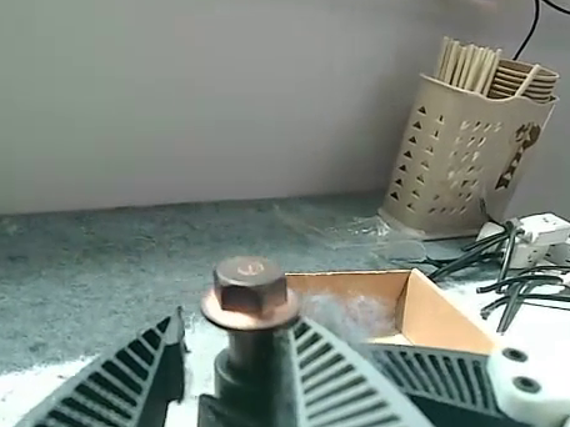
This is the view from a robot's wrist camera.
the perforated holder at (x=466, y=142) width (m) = 0.137
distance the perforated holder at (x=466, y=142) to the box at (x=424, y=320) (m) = 0.234
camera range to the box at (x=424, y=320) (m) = 0.414
